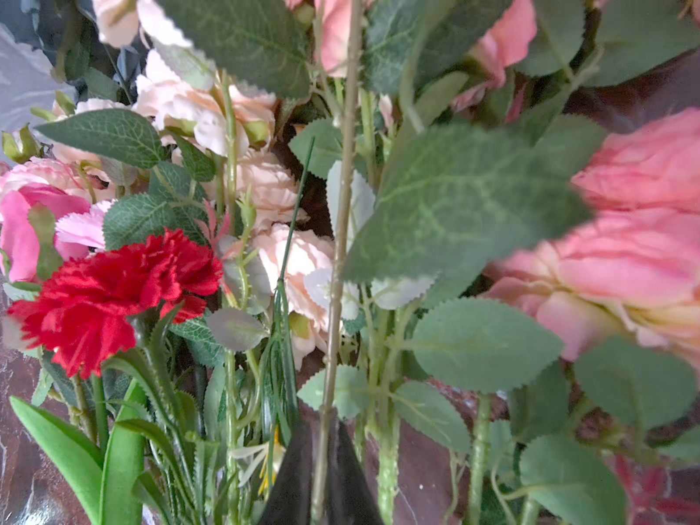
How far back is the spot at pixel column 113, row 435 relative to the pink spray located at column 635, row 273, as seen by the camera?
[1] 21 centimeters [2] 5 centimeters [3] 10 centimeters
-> 2
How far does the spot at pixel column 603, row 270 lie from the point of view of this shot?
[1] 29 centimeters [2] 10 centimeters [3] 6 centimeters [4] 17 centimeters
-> 2
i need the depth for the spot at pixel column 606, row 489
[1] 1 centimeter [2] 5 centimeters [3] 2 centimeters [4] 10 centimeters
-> 4
